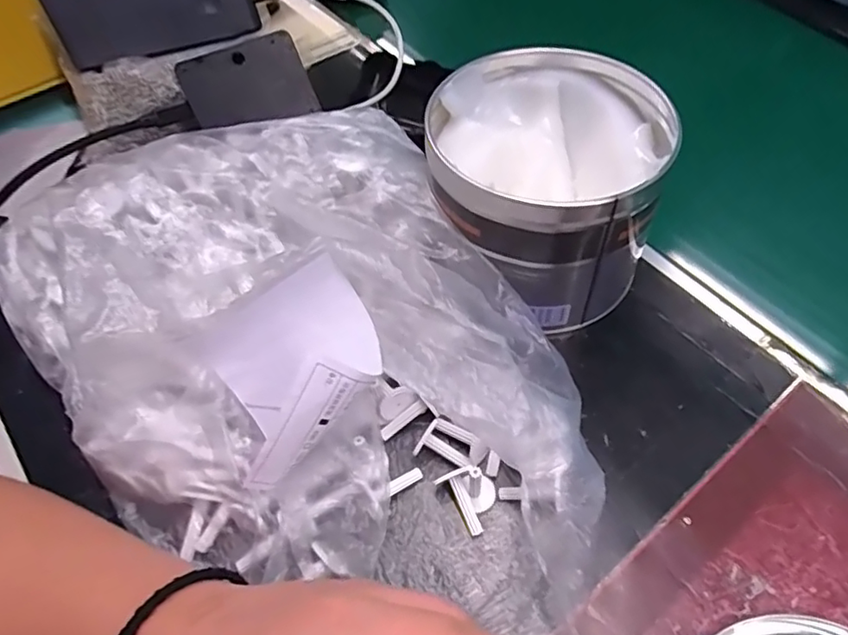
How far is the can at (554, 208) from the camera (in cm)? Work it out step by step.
Edge pixels: (552, 47), (552, 334)
Real size ≈ 16.7 cm
Apparent size = 334 - 47 = 287 px
Focal length ≈ 570 px
Depth = focal length * real size / apparent size = 570 * 16.7 / 287 = 33.2 cm
